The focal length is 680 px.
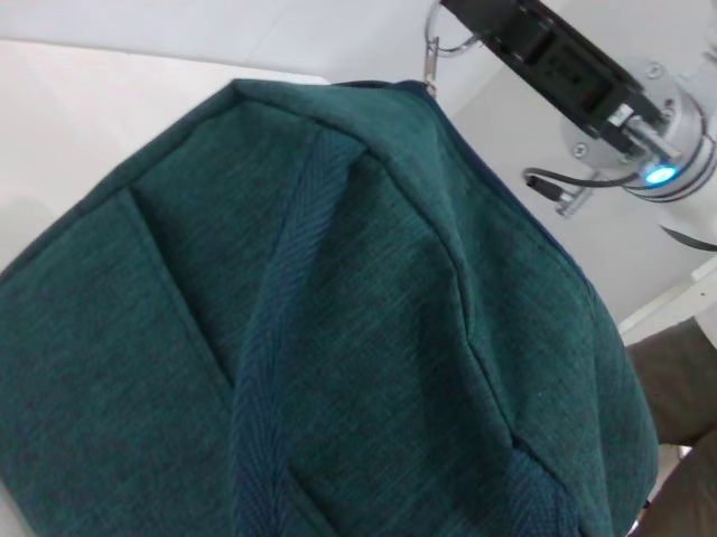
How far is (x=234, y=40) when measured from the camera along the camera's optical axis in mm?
654

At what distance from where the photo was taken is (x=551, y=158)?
63.81 inches

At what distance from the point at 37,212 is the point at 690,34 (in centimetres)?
148.5

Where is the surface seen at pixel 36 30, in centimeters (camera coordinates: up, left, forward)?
(16.2, 21.1, 46.3)

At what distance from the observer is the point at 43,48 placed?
0.477m

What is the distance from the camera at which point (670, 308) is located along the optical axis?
1655mm

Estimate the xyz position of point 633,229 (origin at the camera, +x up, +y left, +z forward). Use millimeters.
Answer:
(97, -657, 1601)

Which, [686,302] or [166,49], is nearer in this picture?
[166,49]

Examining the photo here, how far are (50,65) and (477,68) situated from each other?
3.687 feet

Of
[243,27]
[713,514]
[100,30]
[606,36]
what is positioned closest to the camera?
[100,30]

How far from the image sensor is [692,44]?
1465 mm

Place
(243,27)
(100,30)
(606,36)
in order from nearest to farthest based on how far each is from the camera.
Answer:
1. (100,30)
2. (243,27)
3. (606,36)

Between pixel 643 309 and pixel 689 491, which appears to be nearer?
pixel 689 491

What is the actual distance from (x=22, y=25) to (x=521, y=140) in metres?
1.345

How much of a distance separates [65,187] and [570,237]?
1.431 m

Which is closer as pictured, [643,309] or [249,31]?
[249,31]

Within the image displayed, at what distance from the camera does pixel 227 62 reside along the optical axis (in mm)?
680

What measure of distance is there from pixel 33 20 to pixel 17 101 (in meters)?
0.069

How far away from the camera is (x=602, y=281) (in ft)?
5.419

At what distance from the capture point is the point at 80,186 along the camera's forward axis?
0.410m

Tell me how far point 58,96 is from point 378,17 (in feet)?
1.583

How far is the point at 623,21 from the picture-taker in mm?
1502

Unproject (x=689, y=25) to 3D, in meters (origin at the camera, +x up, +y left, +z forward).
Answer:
(0.524, -0.717, 1.459)
